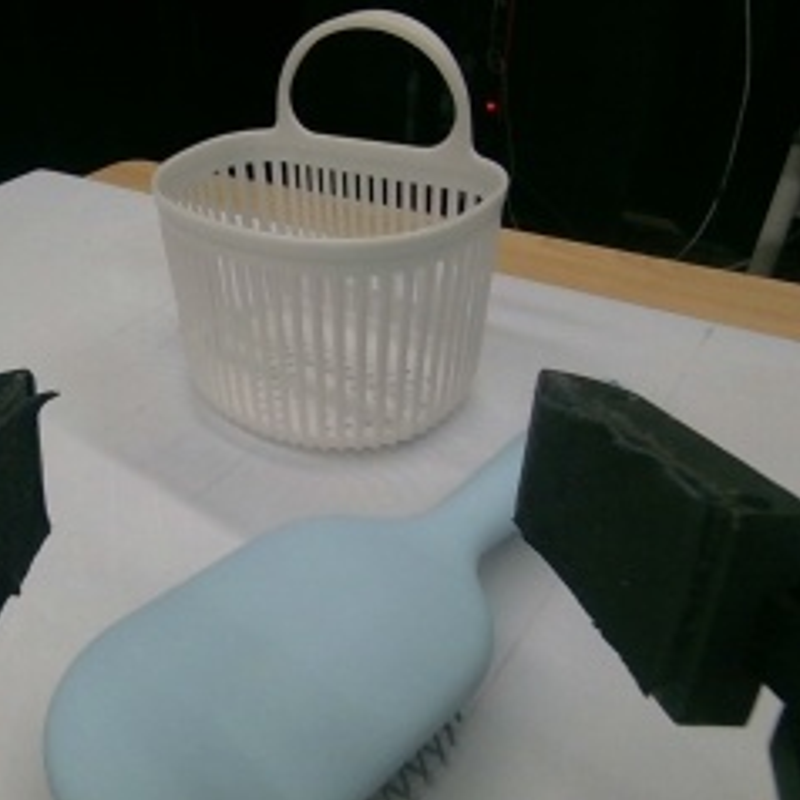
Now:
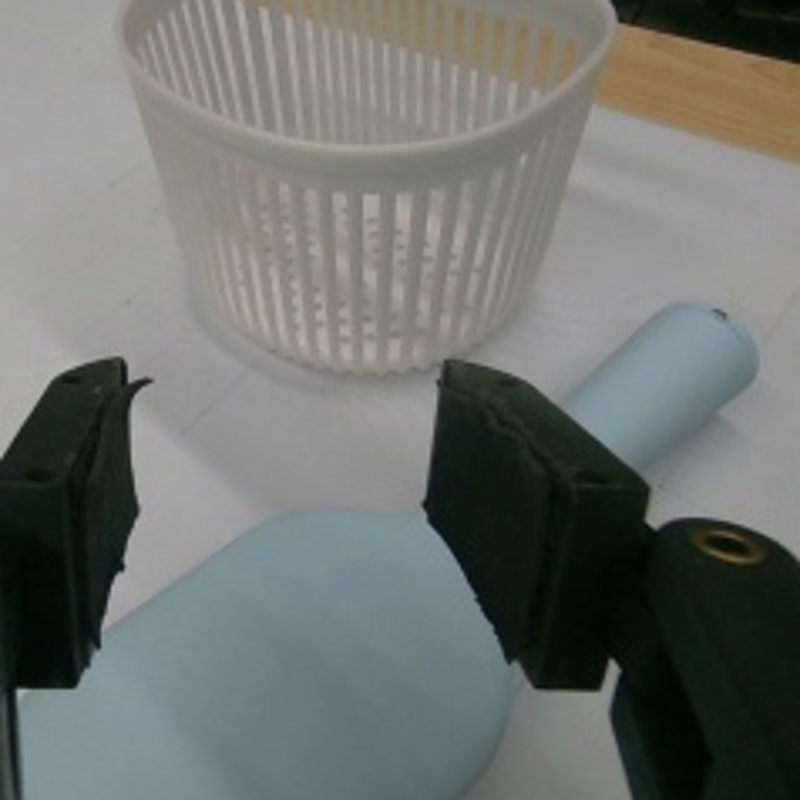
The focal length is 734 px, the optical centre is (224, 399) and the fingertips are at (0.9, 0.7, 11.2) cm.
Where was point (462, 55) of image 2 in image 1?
[401, 211]
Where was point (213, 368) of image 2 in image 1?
[216, 453]
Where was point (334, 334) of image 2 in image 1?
[319, 421]
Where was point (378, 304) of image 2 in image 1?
[353, 403]
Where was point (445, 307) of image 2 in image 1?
[405, 405]
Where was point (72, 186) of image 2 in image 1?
[87, 330]
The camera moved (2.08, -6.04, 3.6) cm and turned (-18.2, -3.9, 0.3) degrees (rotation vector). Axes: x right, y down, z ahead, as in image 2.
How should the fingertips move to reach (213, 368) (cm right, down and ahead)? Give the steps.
In image 1: (216, 453)
Lens distortion: small
With the camera's turn undone = (216, 453) rotated by (18.2, 3.9, -0.3) degrees = (267, 216)
Disparity in y = 216 - 368 = -152 px
Pixels from centre = 216 - 399 = -183 px
Depth = (focal length * move down - pixels from centre * move ahead) / disparity = (734 * (-6.04) - (-183) * 3.6) / (-152) = (-4433.36 - (-658.8)) / (-152) = -3774.56 / (-152) = 24.8 cm
Right of the camera = (x - centre x) * depth / focal length = (213 - 224) * 24.8 / 734 = -0.4 cm
Down from the camera = (y - centre y) * depth / focal length = (368 - 399) * 24.8 / 734 = -1.0 cm
From the fingertips = (right, down, depth) - fingertips = (-0.4, -1.0, 24.8) - (0.9, 0.7, 11.2) = (-1.3, -1.7, 13.6) cm
Is that point where the fingertips would close? no
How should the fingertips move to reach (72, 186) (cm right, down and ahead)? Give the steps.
In image 1: (87, 330)
Lens distortion: small
With the camera's turn undone = (87, 330) rotated by (18.2, 3.9, -0.3) degrees = (128, 82)
Disparity in y = 82 - 186 = -104 px
Pixels from centre = 82 - 399 = -317 px
Depth = (focal length * move down - pixels from centre * move ahead) / disparity = (734 * (-6.04) - (-317) * 3.6) / (-104) = (-4433.36 - (-1141.2)) / (-104) = -3292.16 / (-104) = 31.7 cm
Right of the camera = (x - centre x) * depth / focal length = (72 - 224) * 31.7 / 734 = -6.6 cm
Down from the camera = (y - centre y) * depth / focal length = (186 - 399) * 31.7 / 734 = -9.2 cm
From the fingertips = (right, down, depth) - fingertips = (-6.6, -9.2, 31.7) - (0.9, 0.7, 11.2) = (-7.5, -9.9, 20.5) cm
Is that point where the fingertips would close? no
